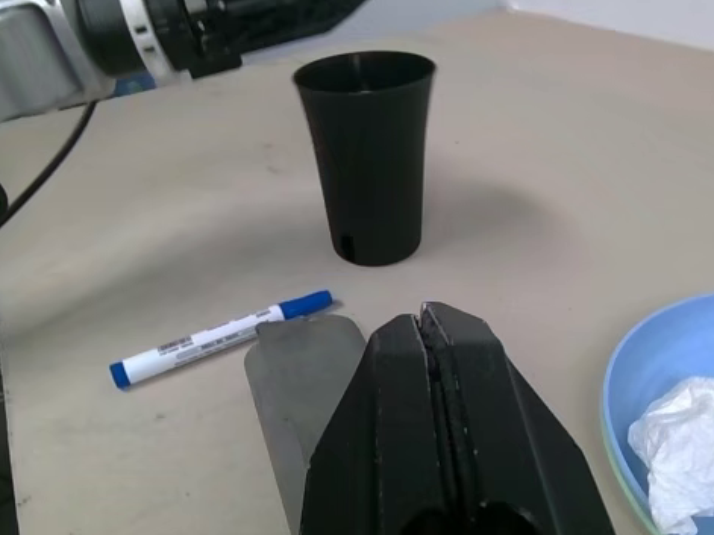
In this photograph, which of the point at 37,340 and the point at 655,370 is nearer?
the point at 655,370

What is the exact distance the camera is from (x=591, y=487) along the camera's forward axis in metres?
0.062

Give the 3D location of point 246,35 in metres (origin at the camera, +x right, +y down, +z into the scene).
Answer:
(-0.052, -0.110, 0.290)

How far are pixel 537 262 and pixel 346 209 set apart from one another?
12.5 centimetres

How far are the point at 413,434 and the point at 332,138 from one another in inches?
11.53

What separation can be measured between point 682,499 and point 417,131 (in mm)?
240

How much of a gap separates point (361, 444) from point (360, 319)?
0.283 m

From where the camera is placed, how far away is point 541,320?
1.076 ft

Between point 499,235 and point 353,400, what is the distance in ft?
1.155

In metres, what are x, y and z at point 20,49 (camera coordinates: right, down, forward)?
(-0.158, -0.103, 0.287)

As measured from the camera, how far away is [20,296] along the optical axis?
408 mm

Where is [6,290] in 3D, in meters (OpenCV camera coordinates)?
(-0.242, 0.016, 0.416)

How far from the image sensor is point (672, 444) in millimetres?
203

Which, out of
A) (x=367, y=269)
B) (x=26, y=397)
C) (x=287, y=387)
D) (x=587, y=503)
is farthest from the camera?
(x=367, y=269)

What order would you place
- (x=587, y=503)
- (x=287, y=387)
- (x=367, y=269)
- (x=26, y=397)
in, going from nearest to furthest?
(x=587, y=503) → (x=287, y=387) → (x=26, y=397) → (x=367, y=269)

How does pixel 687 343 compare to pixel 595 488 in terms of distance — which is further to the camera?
pixel 687 343

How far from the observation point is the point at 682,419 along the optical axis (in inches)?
8.42

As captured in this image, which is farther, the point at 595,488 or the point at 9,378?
the point at 9,378

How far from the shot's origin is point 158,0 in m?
0.281

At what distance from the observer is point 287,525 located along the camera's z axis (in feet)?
0.795

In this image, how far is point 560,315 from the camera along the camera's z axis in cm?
33.0

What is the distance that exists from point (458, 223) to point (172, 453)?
0.817 feet

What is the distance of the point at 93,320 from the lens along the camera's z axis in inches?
14.76
